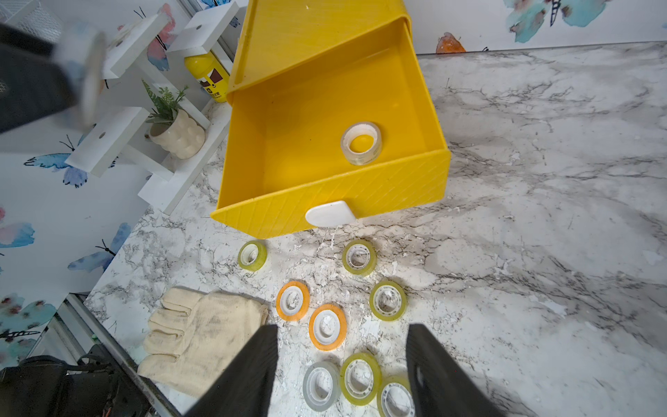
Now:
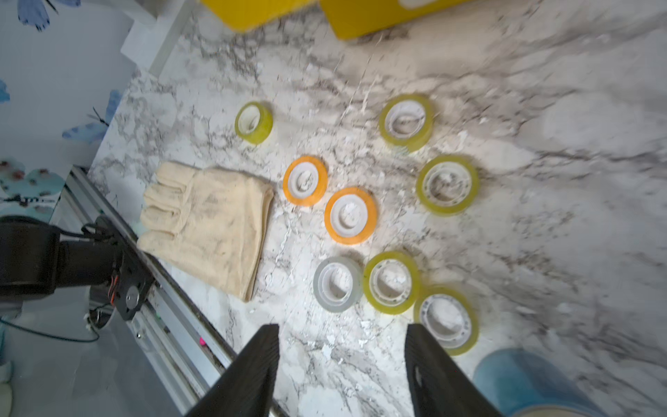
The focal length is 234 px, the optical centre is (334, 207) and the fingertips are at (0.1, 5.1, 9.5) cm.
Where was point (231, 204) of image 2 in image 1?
[232, 323]
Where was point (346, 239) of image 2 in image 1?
[326, 346]
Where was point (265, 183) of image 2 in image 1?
[262, 304]
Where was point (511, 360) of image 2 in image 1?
out of view
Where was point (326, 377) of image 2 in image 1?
out of view
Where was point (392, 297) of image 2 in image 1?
[362, 391]
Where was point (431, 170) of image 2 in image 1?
[378, 290]
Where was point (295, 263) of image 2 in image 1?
[286, 371]
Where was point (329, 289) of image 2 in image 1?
[315, 391]
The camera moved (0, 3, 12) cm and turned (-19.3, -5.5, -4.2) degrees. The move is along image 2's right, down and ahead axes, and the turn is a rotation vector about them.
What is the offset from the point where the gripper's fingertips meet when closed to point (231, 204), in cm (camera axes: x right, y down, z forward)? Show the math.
Same point in image 1: (232, 323)
Lens distortion: small
Corrected for the turn = (232, 323) rotated by (19.3, 5.5, 4.2) degrees = (261, 228)
Parallax in x = 261 - 231 = 30 px
Pixels from centre = 261 - 334 = -73 px
Depth = (focal length * move right - pixels from centre * move ahead) / parallax = (234 * 0 - (-73) * 12) / 30 = (0 - (-876)) / 30 = 876 / 30 = 29.2 cm
Right of the camera = (x - centre x) * depth / focal length = (231 - 334) * 29.2 / 234 = -12.9 cm
Down from the camera = (y - centre y) * depth / focal length = (204 - 207) * 29.2 / 234 = -0.4 cm
Offset = (right, down, depth) - fingertips = (-12.9, -0.4, 29.2) - (0.1, 5.1, 9.5) = (-13.0, -5.5, 19.7) cm
If I closed now, would that point be between the fingertips? no
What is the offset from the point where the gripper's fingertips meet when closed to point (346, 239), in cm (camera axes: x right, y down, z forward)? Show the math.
Same point in image 1: (326, 346)
Lens distortion: small, but non-square pixels can throw off triangulation
Estimated depth ~ 22.8 cm
Right of the camera ~ 1.2 cm
Down from the camera ~ 2.9 cm
Offset = (right, down, depth) - fingertips = (1.2, 2.9, 22.8) - (0.1, 5.1, 9.5) = (1.1, -2.2, 13.3) cm
If I closed now, would that point be between the fingertips? no
